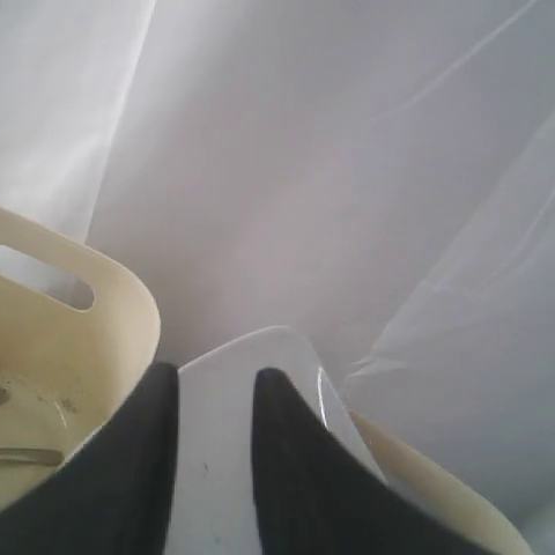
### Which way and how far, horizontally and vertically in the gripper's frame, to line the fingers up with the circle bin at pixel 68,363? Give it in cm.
10.4 cm left, then 14.2 cm down

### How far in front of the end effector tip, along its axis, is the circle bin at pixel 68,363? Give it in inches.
approx. 10.0 in

